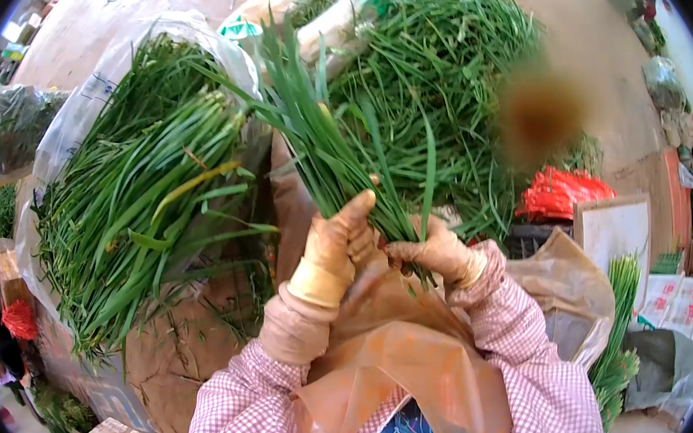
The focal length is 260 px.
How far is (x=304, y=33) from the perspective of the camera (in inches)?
20.57

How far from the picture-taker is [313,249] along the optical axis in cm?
27.4

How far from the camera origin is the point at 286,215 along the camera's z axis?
375 mm

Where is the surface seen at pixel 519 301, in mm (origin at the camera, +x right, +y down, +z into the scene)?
(228, 109, 269)

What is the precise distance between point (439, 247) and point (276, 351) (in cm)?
23.5

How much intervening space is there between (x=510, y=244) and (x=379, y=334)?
1.790 ft

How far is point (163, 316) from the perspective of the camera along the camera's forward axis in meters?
0.62

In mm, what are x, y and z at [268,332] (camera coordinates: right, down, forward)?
(-94, 139, 278)

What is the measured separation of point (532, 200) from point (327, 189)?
55.7 centimetres

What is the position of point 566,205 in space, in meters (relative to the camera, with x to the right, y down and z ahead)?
(0.504, -0.030, 0.429)

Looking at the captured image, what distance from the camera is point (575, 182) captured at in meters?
0.49

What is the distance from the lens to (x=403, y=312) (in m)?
0.38

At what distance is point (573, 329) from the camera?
0.859ft

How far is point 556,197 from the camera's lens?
46.7 centimetres

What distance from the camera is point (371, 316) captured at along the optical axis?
36.5 cm

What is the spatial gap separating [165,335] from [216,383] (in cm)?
57.4

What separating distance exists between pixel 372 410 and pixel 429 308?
231 millimetres
